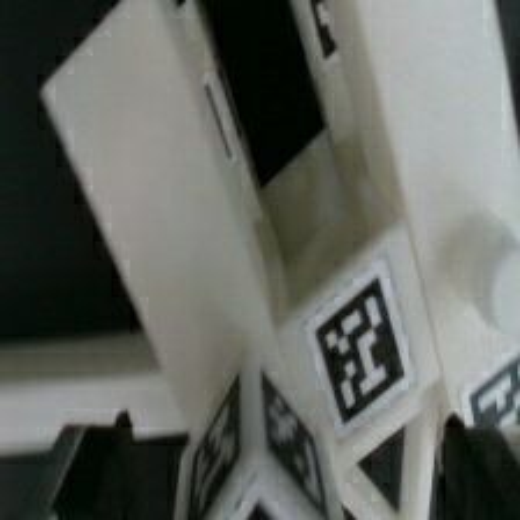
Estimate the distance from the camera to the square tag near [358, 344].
0.108 m

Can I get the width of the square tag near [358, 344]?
0.026 m

